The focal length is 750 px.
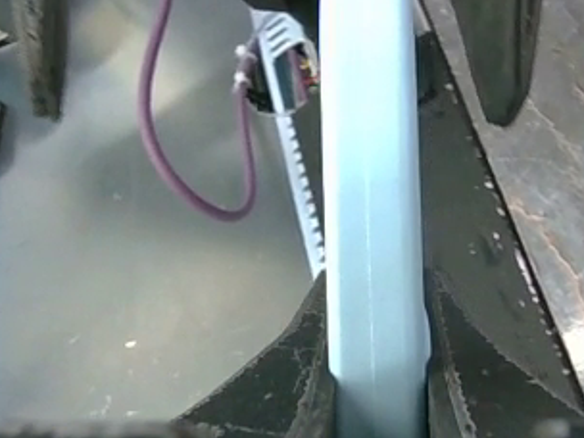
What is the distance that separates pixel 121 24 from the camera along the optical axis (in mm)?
715

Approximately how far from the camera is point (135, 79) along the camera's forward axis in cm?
67.2

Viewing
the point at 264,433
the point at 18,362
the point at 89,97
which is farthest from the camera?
the point at 89,97

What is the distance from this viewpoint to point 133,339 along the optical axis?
56.4 cm

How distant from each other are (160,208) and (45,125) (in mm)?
207

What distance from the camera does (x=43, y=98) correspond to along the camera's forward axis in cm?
13.6

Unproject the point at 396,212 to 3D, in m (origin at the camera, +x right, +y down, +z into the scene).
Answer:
(0.013, -0.001, 0.094)

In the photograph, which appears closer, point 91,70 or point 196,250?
point 196,250

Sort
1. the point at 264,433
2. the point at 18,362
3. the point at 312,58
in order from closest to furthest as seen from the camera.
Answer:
the point at 264,433
the point at 312,58
the point at 18,362

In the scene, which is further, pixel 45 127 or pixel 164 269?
pixel 45 127

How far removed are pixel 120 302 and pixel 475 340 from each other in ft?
1.665

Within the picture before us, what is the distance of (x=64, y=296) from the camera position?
630 mm

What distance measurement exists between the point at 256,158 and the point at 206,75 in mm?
105

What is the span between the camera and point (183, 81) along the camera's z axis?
24.72 inches

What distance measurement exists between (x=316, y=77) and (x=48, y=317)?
291 millimetres

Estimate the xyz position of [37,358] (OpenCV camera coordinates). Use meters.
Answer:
(-0.196, 0.108, 0.623)

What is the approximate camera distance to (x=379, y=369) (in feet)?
0.307

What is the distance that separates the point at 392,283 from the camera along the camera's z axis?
0.308ft

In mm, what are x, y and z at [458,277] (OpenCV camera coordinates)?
(93, 33, 415)

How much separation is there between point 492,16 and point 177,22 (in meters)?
0.542

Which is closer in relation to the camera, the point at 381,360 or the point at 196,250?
the point at 381,360

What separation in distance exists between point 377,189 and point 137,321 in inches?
19.48

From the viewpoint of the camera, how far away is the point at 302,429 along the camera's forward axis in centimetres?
7.8
